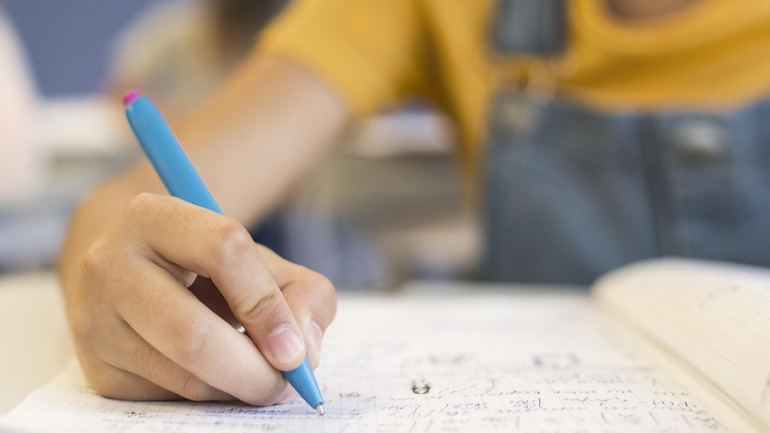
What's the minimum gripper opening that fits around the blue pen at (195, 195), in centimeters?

1 centimeter

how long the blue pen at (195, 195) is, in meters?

0.13 meters

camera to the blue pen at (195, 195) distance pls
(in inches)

9 inches

